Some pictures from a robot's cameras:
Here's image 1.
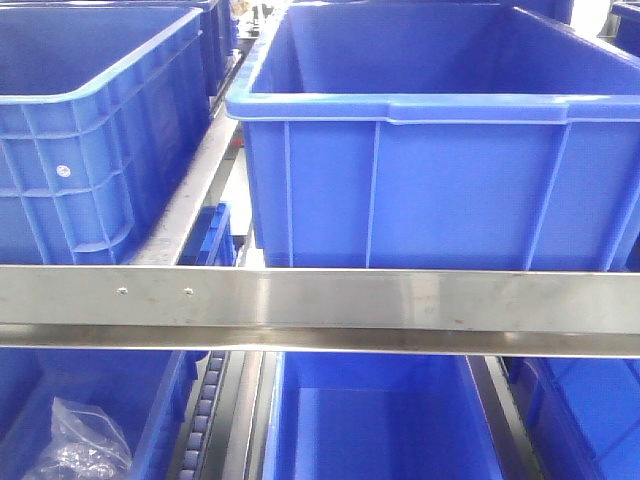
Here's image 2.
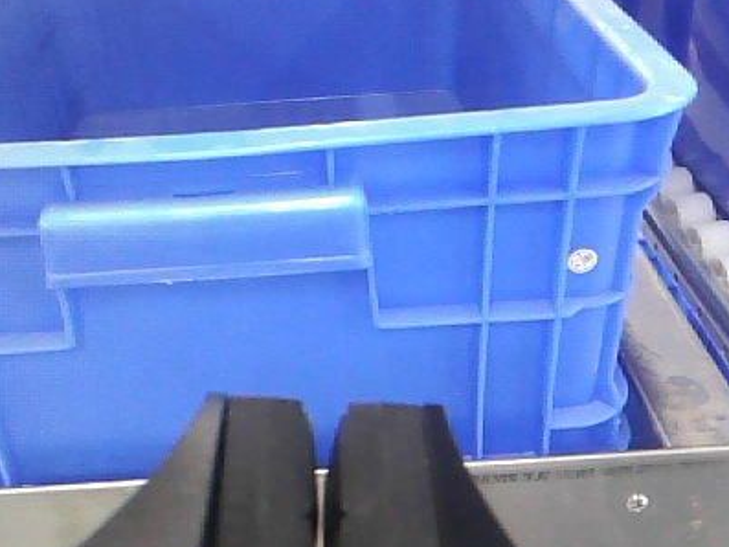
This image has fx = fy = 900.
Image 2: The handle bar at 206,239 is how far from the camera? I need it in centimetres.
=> 28.7
